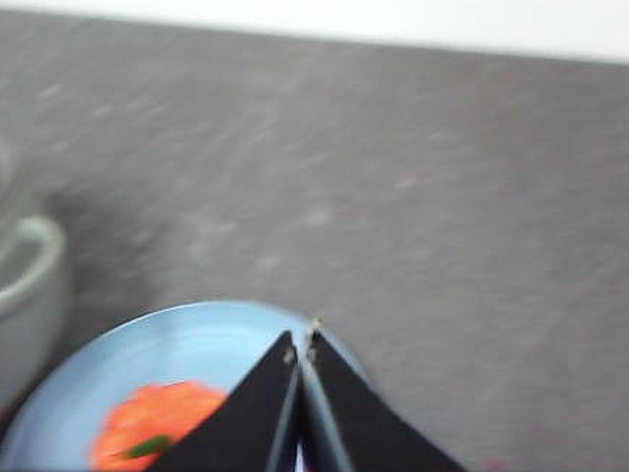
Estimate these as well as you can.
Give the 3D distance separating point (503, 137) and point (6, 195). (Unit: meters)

0.438 meters

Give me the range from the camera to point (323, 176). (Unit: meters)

0.575 meters

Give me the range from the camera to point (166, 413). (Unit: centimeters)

33.1 centimeters

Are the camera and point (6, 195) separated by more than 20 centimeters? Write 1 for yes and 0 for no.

1

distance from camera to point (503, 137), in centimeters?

61.3 centimeters

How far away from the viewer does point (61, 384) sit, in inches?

15.2 inches

